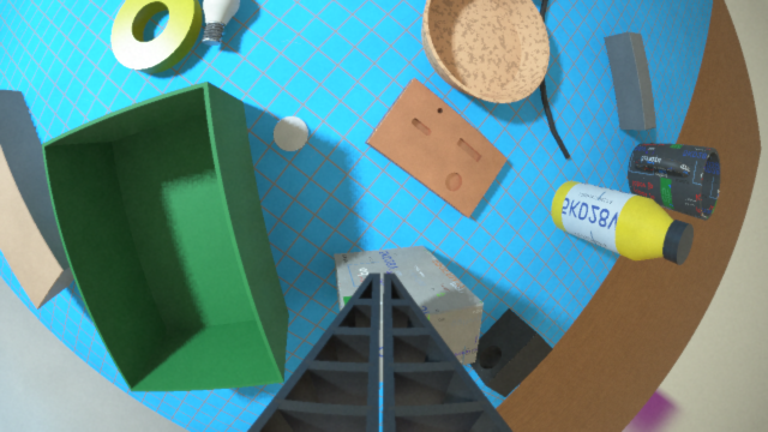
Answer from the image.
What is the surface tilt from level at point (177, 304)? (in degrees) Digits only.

0

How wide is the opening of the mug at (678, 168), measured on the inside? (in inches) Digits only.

2.7

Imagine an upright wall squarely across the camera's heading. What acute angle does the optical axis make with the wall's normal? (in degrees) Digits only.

72

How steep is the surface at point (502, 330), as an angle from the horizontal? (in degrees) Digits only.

90

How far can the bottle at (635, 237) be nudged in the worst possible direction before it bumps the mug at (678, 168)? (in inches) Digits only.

2.3

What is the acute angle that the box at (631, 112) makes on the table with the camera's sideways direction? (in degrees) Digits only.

76

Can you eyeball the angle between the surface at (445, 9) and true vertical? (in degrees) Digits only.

90

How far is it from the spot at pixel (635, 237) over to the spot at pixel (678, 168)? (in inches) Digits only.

4.4

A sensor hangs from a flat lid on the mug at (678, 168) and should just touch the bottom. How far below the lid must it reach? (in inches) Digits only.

3.8

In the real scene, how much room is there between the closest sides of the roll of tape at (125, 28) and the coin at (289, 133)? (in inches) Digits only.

3.5

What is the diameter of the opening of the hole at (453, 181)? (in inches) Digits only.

0.6

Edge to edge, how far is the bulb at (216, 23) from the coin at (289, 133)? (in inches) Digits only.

2.8

